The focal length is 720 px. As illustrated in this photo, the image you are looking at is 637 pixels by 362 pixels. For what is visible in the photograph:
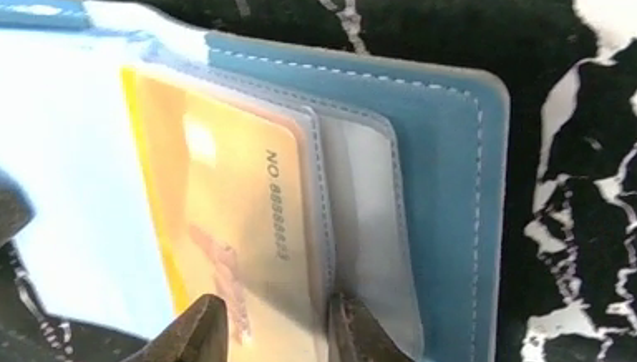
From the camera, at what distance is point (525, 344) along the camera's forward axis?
0.502 feet

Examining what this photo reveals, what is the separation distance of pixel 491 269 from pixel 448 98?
36 millimetres

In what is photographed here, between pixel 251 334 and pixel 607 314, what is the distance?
8.1 centimetres

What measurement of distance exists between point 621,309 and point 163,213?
0.105 meters

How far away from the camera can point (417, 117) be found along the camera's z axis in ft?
0.423

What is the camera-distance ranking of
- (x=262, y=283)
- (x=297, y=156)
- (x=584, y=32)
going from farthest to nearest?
1. (x=262, y=283)
2. (x=297, y=156)
3. (x=584, y=32)

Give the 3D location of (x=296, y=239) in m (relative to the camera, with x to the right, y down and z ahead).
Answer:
(-0.005, 0.012, 0.148)

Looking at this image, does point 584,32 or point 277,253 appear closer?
point 584,32

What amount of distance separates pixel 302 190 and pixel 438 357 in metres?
0.050

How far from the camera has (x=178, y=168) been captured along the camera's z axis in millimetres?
163

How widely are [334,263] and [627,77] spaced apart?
2.60 inches

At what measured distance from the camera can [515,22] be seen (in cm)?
12.0

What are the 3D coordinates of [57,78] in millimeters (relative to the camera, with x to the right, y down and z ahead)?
(-61, -24, 169)

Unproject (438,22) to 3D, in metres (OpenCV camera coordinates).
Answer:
(0.021, -0.027, 0.126)

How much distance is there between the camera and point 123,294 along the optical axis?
0.205 metres

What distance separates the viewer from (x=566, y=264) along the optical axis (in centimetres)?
13.8

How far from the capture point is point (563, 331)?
14.7 cm

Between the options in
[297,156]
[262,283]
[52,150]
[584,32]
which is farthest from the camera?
[52,150]

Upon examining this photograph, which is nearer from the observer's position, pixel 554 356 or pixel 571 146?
pixel 571 146

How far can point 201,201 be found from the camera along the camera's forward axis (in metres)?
0.163

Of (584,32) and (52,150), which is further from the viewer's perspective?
(52,150)

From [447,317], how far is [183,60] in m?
0.077

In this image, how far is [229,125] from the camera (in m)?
0.145
